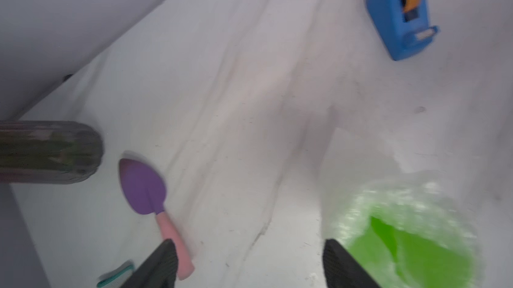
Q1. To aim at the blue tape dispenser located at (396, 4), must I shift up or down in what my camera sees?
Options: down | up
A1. up

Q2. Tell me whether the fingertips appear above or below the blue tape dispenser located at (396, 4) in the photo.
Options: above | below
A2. below

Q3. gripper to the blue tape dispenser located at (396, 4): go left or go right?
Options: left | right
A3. right

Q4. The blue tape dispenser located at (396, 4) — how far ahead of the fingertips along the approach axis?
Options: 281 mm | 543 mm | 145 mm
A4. 281 mm

